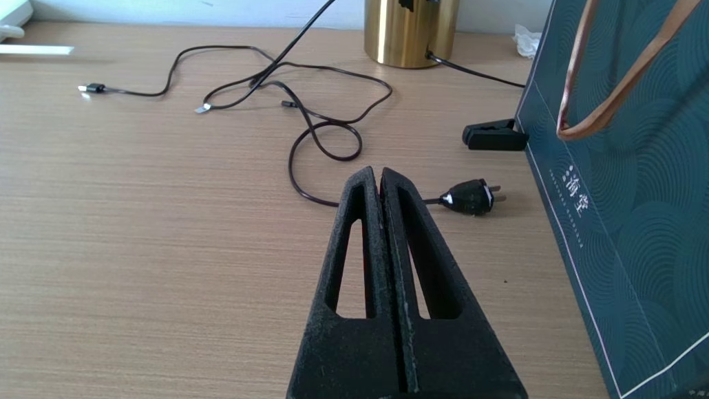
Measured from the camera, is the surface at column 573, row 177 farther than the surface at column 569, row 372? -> yes
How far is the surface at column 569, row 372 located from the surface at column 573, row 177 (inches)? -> Estimated: 6.1 in.
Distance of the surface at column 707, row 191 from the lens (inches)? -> Approximately 8.9 in.
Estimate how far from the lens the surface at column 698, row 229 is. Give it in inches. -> Close to 9.1 in.
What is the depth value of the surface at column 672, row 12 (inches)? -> It's 7.7 in away.
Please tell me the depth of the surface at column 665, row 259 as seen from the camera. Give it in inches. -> It's 10.0 in away.
